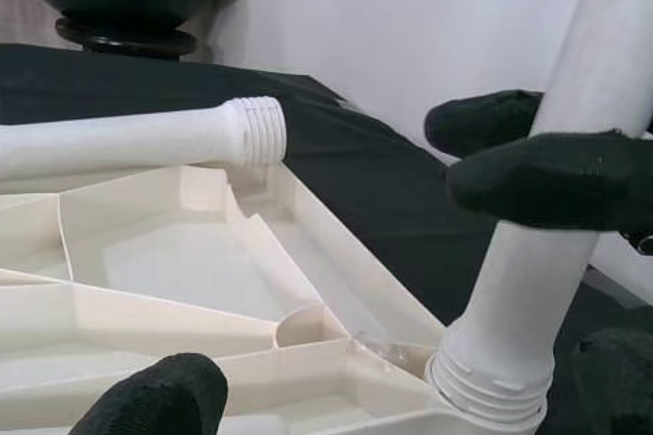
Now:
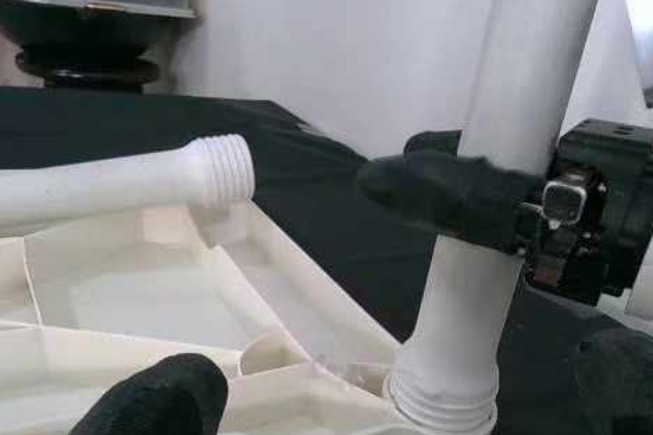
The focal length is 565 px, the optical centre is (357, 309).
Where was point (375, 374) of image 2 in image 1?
[418, 355]
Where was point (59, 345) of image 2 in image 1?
[90, 304]
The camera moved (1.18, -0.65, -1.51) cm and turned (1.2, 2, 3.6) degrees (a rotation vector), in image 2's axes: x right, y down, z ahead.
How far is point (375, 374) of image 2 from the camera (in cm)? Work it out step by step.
In image 1: (418, 355)
Lens distortion: small
With the camera's turn undone = (418, 355) rotated by (-1.2, -2, -3.6) degrees = (401, 363)
Shift in x = 401 - 375 = 26 px
Pixels from centre = 401 - 357 = 44 px
Depth = (focal length * move right - pixels from centre * move ahead) / shift = (565 * 1.18 - 44 * (-1.51)) / 26 = (666.7 - (-66.44)) / 26 = 733.14 / 26 = 28.2 cm
